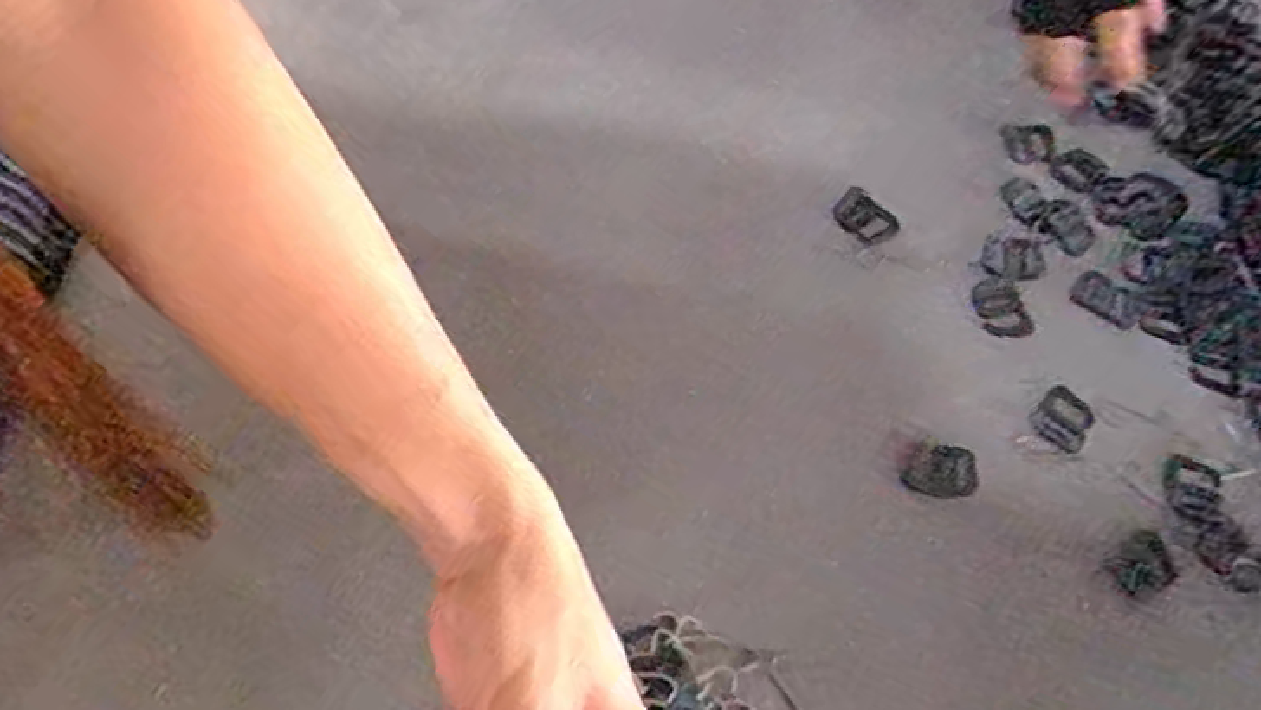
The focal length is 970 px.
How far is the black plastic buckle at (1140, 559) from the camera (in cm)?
43.3
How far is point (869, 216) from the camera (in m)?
0.52
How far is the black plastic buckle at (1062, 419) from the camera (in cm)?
47.2
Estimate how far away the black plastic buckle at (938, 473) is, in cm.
44.8
